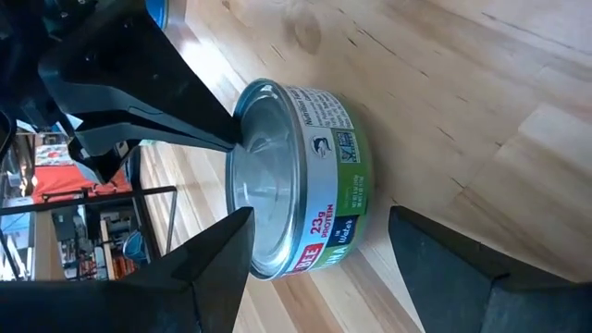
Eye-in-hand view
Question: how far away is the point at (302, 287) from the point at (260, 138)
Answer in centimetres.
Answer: Approximately 9.6 centimetres.

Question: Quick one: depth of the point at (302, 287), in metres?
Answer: Maybe 0.178 metres.

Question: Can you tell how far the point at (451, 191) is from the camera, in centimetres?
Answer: It's roughly 9.9 centimetres from the lens.

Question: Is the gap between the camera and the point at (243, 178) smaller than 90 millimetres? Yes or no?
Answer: no

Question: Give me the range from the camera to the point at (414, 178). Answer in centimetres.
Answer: It's 11.0 centimetres away.

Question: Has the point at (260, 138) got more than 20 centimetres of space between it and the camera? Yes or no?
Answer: no

